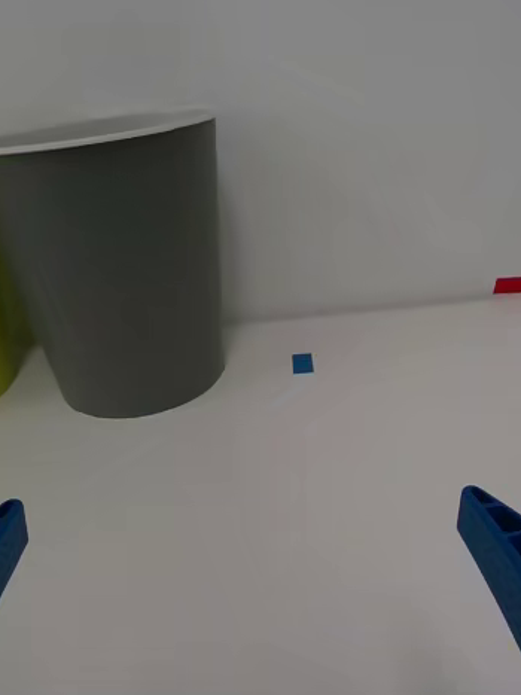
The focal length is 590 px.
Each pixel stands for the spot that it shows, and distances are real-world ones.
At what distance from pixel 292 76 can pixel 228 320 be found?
10.21 inches

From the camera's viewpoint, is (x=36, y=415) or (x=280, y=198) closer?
(x=36, y=415)

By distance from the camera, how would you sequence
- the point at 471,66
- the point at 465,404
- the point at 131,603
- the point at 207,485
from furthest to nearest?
the point at 471,66 → the point at 465,404 → the point at 207,485 → the point at 131,603

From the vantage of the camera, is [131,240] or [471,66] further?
[471,66]

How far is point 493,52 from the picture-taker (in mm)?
538

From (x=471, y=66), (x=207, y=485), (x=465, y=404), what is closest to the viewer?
(x=207, y=485)

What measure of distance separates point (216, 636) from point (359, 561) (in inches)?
3.58

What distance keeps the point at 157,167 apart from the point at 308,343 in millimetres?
255

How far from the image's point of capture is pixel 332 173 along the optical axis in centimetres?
58.7

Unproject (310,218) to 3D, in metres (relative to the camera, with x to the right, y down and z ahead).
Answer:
(0.051, -0.134, 0.608)

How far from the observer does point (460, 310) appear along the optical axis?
2.071ft

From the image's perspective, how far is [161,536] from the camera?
36.8 centimetres

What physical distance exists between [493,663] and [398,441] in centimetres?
17.8

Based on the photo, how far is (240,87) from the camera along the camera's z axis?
546 millimetres

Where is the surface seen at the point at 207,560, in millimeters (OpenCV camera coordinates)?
(-32, 127, 347)

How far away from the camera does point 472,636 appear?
0.289 metres

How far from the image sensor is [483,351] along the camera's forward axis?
545mm

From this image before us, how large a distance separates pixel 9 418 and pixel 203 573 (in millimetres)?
267

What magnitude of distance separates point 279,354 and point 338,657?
0.325 meters

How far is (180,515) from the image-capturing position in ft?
1.259

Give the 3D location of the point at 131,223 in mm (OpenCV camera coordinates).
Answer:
(-93, -89, 417)

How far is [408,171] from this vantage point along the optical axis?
588mm
